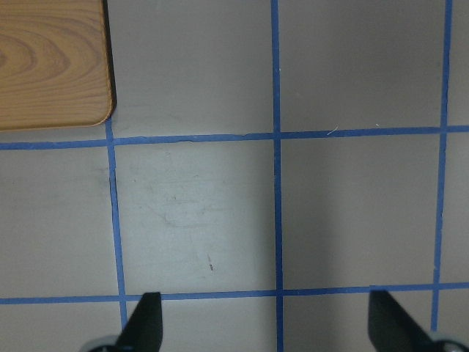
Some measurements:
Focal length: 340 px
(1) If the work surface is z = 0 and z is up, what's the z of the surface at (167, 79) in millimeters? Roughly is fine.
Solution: 0 millimeters
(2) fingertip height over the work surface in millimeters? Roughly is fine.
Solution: 341 millimeters
